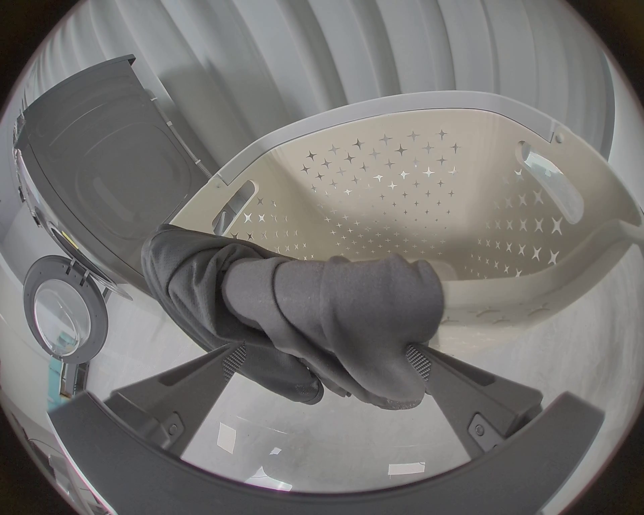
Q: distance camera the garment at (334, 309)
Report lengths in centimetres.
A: Around 7.4 centimetres.
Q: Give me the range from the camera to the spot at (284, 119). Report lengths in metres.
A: That's 0.519 metres.
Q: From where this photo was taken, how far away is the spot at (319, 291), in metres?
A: About 0.077 metres from the camera.
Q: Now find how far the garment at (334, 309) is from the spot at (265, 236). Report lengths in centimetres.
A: Roughly 24.2 centimetres.
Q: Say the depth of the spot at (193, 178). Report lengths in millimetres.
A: 421 millimetres, roughly.
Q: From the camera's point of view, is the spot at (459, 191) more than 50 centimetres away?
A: Nope.
